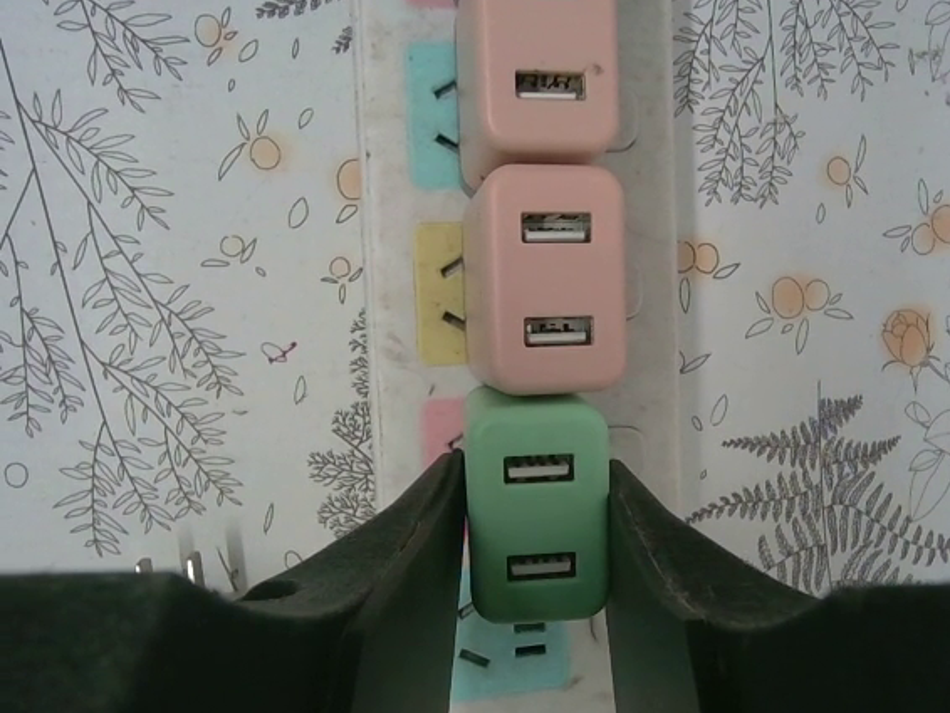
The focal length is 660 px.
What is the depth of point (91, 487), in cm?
17.5
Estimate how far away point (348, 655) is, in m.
0.06
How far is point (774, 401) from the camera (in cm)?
20.6
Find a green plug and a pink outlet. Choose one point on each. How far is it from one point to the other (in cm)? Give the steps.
Green plug: at (539, 453), depth ≈ 12.0 cm
Pink outlet: at (542, 223), depth ≈ 11.5 cm
Gap across the image ≈ 4.0 cm
Depth gap = 12.0 − 11.5 = 0.5 cm
Total distance = √(gap across the image² + depth gap²) = √(4.0² + 0.5²) = 4.0 cm
